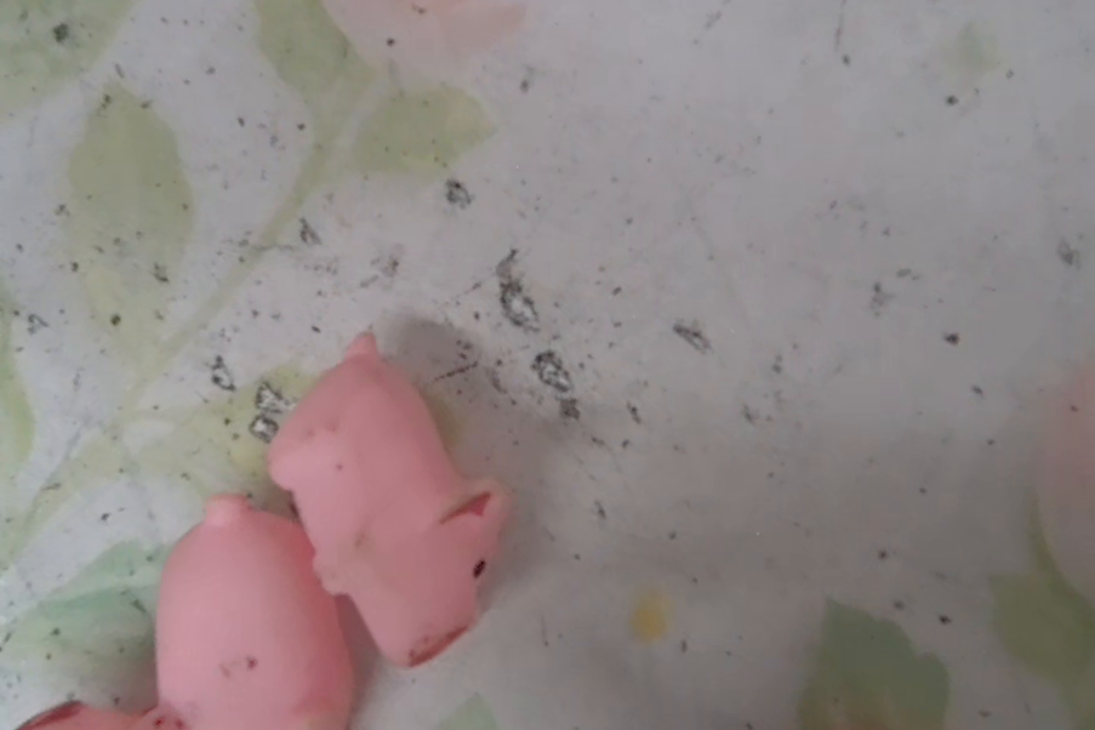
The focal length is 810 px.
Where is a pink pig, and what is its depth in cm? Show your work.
Pixel: (408, 522)
Endpoints: (300, 405), (478, 611)
Apparent size = sqrt((478 - 300)^2 + (611 - 405)^2) = 272 px
Real size ≈ 4.2 cm
Distance from the camera = focal length * real size / apparent size = 810 * 4.2 / 272 = 12.5 cm
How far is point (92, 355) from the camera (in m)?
0.16
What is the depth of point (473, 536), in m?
0.13
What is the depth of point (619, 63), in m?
0.16
